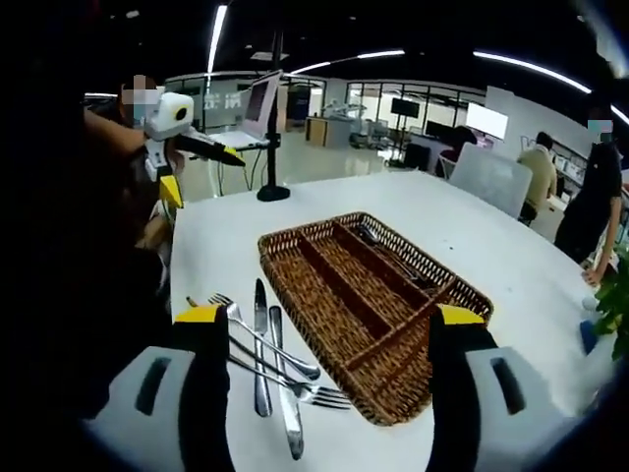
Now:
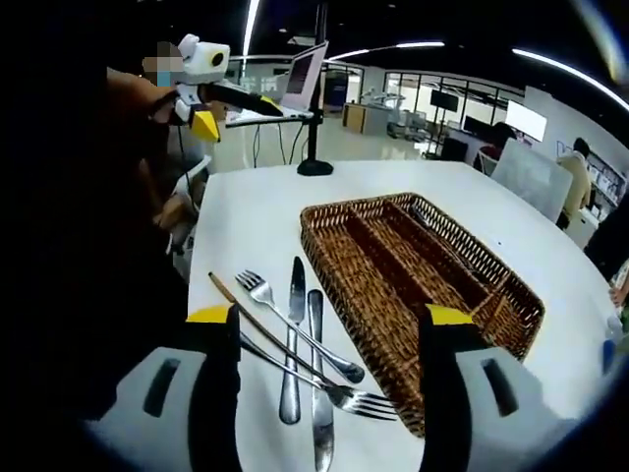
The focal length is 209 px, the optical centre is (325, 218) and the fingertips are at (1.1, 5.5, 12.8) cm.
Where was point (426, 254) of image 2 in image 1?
[372, 267]
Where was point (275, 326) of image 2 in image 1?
[244, 337]
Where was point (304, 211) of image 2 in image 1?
[260, 240]
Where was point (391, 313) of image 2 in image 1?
[340, 321]
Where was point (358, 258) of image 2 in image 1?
[310, 276]
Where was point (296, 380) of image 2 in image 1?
[265, 379]
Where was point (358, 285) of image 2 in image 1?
[310, 299]
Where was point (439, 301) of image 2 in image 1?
[385, 308]
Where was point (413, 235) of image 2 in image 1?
[361, 251]
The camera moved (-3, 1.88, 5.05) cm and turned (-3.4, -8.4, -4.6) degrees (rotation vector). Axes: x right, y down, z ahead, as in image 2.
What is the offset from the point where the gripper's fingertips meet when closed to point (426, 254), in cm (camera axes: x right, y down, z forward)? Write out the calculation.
In image 1: (372, 267)
Lens distortion: too large to triangulate
Depth ≈ 30.2 cm
Right of the camera ≈ 16.0 cm
Down from the camera ≈ 5.6 cm
From the fingertips = (right, down, depth) − fingertips = (16.0, 5.6, 30.2) − (1.1, 5.5, 12.8) = (14.9, 0.1, 17.4) cm
Would the fingertips close on that exact spot? no
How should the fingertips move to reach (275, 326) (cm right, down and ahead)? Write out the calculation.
In image 1: (244, 337)
Lens distortion: too large to triangulate
Depth ≈ 20.8 cm
Right of the camera ≈ -5.7 cm
Down from the camera ≈ 12.1 cm
From the fingertips = (right, down, depth) − fingertips = (-5.7, 12.1, 20.8) − (1.1, 5.5, 12.8) = (-6.8, 6.6, 8.0) cm
Would the fingertips close on that exact spot? no
